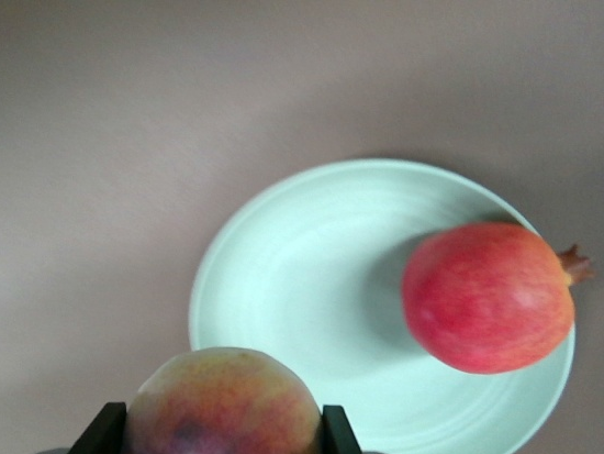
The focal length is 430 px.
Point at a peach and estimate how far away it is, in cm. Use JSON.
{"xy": [224, 420], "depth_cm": 12.0}
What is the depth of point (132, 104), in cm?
27.6
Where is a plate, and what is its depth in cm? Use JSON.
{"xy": [298, 283], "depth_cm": 28.2}
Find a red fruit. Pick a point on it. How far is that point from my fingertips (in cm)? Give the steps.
Where the fingertips would meet: at (227, 420), depth ≈ 16.4 cm
Red fruit: at (485, 286), depth ≈ 19.3 cm
Ahead = object depth − fingertip depth = 19.3 − 16.4 = 2.9 cm
Right of the fingertips ≈ 11.6 cm
Down from the fingertips ≈ -5.0 cm
Distance = √(ahead² + right² + down²) = √(2.9² + 11.6² + (-5.0)²) = 13.0 cm
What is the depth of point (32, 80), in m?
0.286
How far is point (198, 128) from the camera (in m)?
0.272
